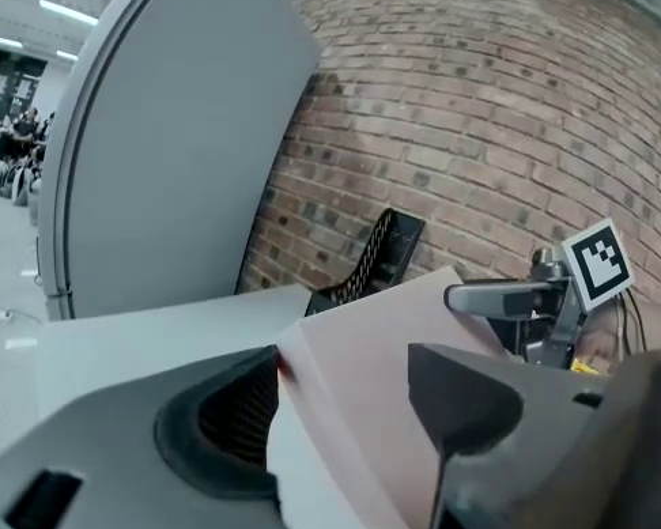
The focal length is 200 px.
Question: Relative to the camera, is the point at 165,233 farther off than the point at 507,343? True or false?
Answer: true

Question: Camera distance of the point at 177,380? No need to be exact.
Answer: 5 cm

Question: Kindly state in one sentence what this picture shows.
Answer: The picture shows a close view from a gripper whose fingers are positioned around a pale, flat-sided object on a white surface near a wall.

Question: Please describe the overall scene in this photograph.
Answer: Two dark gripper fingers extend into the foreground around a pale, pinkish object with flat faces, above a white surface. Behind them are a grey panel, a black perforated object and a brick wall, with a black-and-white square marker mounted on a device at the right. A brightly lit room with people is visible in the distance at the far left.

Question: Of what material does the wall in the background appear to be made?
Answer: The wall appears to be made of brick.

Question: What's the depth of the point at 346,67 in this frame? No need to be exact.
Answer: 51 cm

